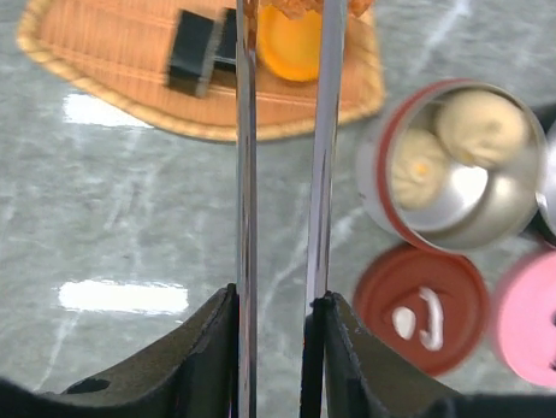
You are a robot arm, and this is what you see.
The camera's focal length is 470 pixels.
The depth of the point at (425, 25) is 366 millimetres.
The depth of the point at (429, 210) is 357 millimetres.
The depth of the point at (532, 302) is 380 millimetres.
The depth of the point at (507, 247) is 391 millimetres.
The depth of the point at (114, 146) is 346 millimetres.
